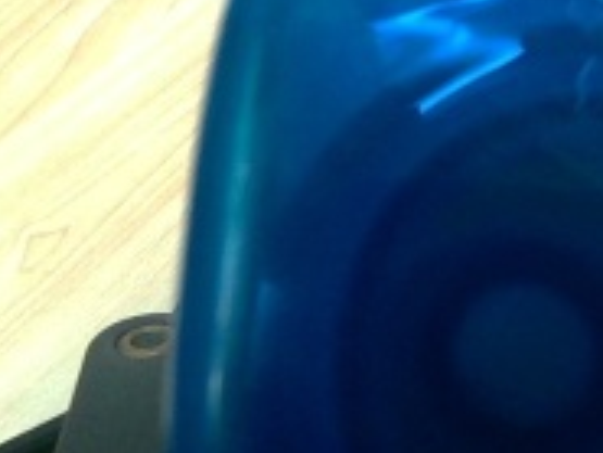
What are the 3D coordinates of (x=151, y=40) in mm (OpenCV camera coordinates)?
(-59, -74, 286)

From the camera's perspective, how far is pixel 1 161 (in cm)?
27.7

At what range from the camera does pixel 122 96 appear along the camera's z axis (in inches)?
10.99

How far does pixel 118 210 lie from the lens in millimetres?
262

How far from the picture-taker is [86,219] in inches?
10.36

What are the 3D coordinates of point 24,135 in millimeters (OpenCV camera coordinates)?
(-104, -35, 280)

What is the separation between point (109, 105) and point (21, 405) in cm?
11.2

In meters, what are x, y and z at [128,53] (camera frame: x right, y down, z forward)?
(-0.067, -0.068, 0.286)

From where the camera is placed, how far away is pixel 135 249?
0.256 m

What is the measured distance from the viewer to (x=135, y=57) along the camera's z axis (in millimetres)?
284

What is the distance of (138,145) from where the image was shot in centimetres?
27.0

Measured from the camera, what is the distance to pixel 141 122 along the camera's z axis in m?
0.274

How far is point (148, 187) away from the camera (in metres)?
0.264
